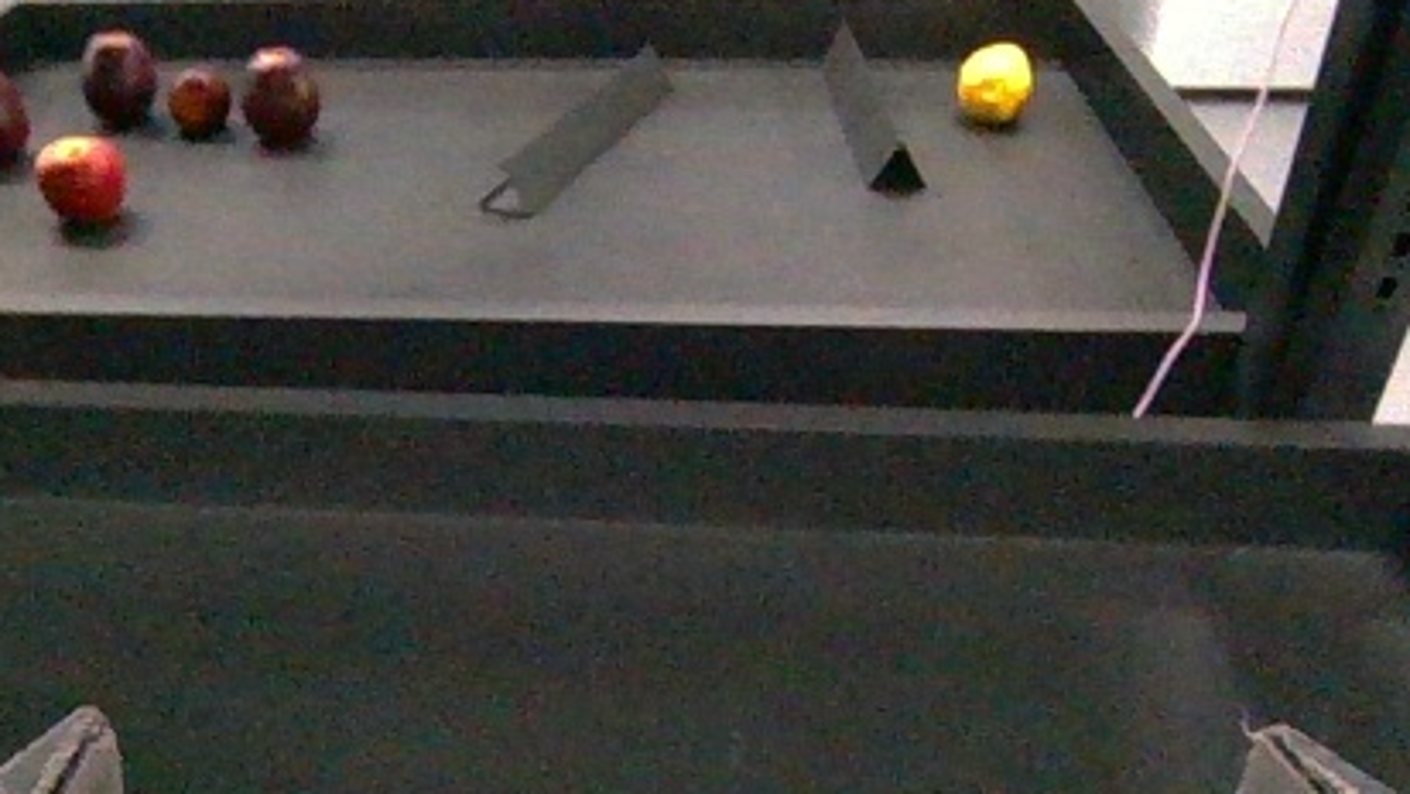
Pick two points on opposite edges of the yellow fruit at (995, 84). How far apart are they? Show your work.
Physical span ≈ 8.4 cm
Edge pixels: (995, 42), (995, 128)
Apparent span = 128 − 42 = 86 px
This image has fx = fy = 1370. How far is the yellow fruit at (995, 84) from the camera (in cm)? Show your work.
Depth = focal length × physical span / apparent span = 1370 × 8.4 / 86 = 133.8 cm
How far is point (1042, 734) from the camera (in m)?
0.671
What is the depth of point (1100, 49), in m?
1.391
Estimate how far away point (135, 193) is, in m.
1.247
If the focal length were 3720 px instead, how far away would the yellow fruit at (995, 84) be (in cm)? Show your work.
Depth = focal length × physical span / apparent span = 3720 × 8.4 / 86 = 363.3 cm
